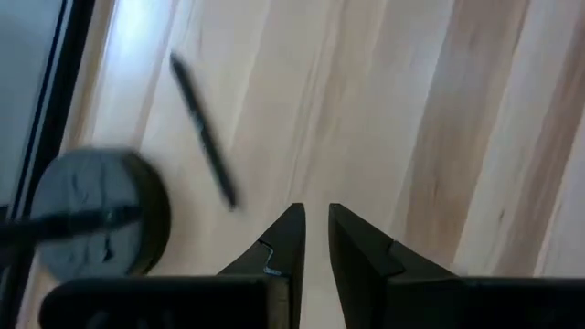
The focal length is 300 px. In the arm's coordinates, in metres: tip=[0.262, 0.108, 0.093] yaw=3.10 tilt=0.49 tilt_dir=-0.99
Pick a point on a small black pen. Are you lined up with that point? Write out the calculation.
Small black pen: at (177, 65)
Spot straight below the gripper: (353, 200)
Gap right in the image ~ -0.149 m
Gap up in the image ~ 0.114 m
Image right, in the arm's axes = (cos(yaw), sin(yaw)) = (cos(3.10), sin(3.10)) = (-0.999, 0.042)
Image up, in the arm's axes = (-sin(yaw), cos(yaw)) = (-0.042, -0.999)
Move = gap right * image right + gap up * image up = -0.149 * (-0.999, 0.042) + 0.114 * (-0.042, -0.999) = (0.144, -0.120) m
Target = tip + move = (0.262, 0.108) + (0.144, -0.120) = (0.406, -0.012) m
Length of the move = sqrt(0.144**2 + (-0.120)**2) = 0.187 m
Lined up (within 0.02 m)? 0.187 >= 0.02, so no
